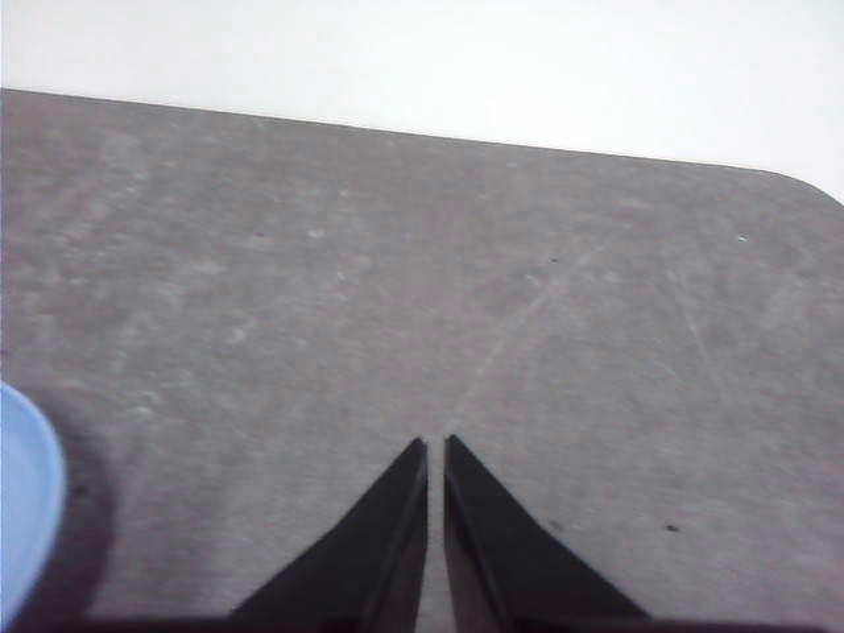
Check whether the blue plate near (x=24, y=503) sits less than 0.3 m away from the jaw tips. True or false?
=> true
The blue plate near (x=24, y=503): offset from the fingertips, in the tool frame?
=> left 0.157 m / down 0.077 m / forward 0.082 m
